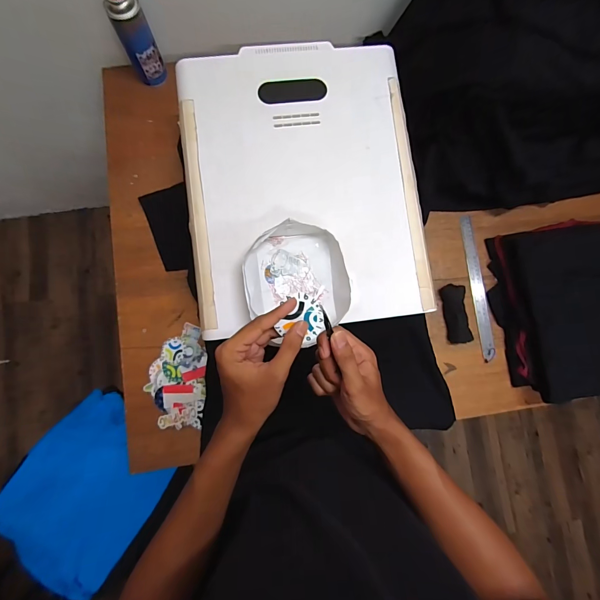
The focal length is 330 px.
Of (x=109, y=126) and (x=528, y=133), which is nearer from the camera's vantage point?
(x=528, y=133)

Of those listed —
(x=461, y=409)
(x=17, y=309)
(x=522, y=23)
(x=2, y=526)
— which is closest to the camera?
(x=522, y=23)

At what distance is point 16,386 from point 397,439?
1.674 metres

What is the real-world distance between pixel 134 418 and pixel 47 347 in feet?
3.650

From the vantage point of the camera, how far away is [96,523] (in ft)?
2.808

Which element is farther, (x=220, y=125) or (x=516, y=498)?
(x=516, y=498)

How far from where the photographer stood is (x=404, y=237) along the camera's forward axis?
581mm

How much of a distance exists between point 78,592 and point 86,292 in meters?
1.080

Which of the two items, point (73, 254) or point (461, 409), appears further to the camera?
point (73, 254)

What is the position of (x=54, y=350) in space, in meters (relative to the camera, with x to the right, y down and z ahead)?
(-1.083, 0.221, 1.469)

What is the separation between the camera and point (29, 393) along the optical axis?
55.63 inches

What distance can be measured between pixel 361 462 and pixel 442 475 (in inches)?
3.65

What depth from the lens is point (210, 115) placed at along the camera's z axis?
1.914 ft

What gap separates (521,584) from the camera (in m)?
0.340

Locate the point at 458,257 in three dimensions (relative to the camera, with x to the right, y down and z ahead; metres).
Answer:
(0.362, -0.097, 0.761)

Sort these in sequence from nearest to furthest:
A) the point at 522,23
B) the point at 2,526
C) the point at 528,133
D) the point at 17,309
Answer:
the point at 522,23 → the point at 528,133 → the point at 2,526 → the point at 17,309

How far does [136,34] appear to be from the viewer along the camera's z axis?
0.680 meters

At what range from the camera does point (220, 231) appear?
564 mm

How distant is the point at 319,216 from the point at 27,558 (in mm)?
1104

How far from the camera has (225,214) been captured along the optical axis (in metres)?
0.569

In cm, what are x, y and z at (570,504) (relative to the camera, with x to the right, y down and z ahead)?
(119.7, 90.6, 147.5)

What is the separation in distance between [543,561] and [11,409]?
2356 mm

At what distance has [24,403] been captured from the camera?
1.398 meters
